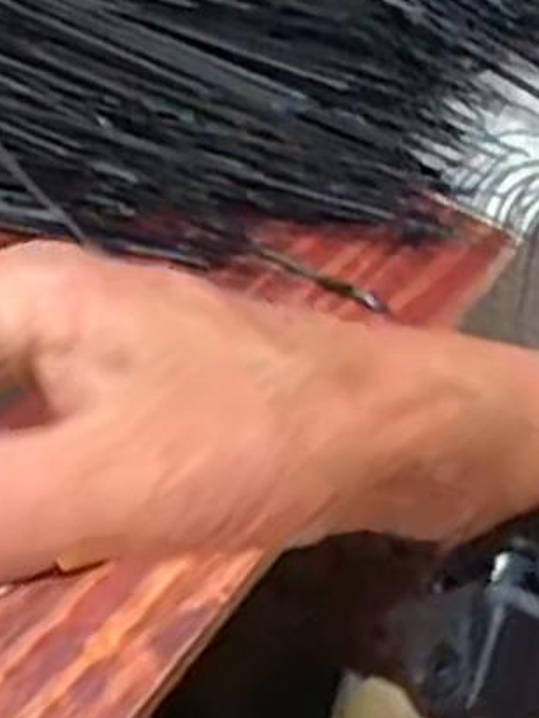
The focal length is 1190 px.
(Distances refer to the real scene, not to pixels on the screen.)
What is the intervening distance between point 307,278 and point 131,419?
1.222 ft

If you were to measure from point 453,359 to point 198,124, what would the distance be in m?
0.36

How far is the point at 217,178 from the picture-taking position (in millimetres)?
579

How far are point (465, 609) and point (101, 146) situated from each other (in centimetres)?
37.9

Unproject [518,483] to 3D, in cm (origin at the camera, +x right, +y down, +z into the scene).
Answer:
(5.6, 2.8, 26.8)

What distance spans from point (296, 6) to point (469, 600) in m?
0.43

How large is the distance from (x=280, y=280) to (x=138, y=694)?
0.712 ft

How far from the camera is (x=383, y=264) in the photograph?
1.897 ft

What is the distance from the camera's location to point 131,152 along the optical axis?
1.911 feet

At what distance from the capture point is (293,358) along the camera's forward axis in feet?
0.75

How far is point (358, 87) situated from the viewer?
0.60 metres

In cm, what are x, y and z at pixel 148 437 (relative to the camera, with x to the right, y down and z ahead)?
(-2.1, 1.3, 21.1)

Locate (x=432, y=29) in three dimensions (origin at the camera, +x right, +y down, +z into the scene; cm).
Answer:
(8.9, -18.0, 63.2)

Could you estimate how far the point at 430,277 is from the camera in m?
0.57

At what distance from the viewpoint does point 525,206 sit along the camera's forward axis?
2.106 ft

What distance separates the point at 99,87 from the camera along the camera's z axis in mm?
602

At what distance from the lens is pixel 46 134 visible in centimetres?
59.3
